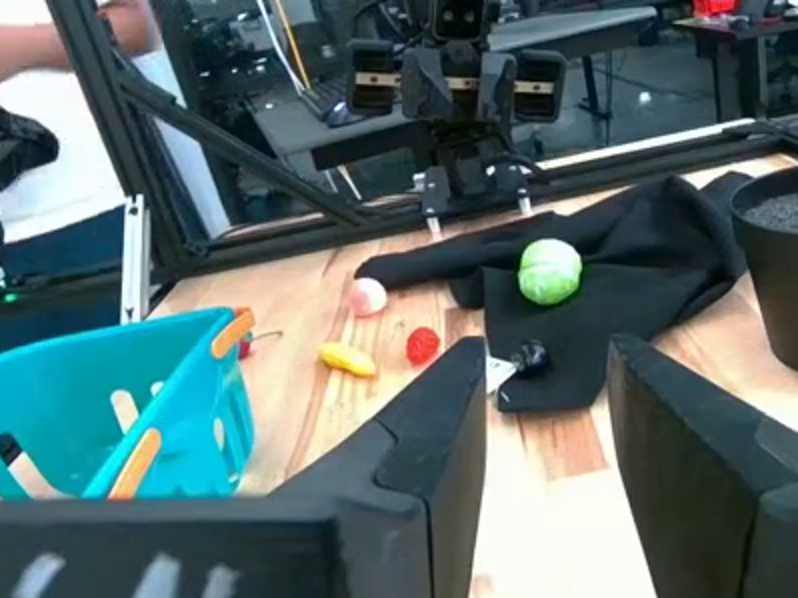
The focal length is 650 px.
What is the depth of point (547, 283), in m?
0.501
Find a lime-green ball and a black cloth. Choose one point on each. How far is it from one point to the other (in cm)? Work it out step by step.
Lime-green ball: pixel (551, 269), depth ≈ 50.2 cm
Black cloth: pixel (653, 241), depth ≈ 53.6 cm
Gap in the image plane ≈ 9.0 cm
Depth gap = 53.6 - 50.2 = 3.4 cm
Distance = √(gap in the image plane² + depth gap²) = √(9.0² + 3.4²) = 9.6 cm
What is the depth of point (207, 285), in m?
0.732
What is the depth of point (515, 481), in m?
0.347
